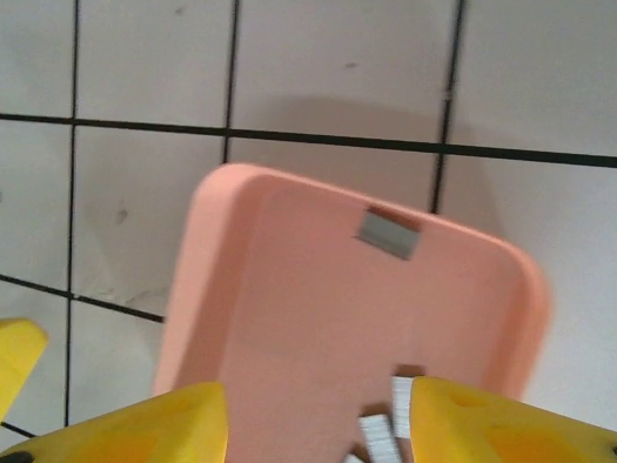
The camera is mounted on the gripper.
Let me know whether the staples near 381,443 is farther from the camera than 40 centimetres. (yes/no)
No
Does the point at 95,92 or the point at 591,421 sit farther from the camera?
The point at 95,92
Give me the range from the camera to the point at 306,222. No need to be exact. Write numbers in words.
Twenty-one centimetres
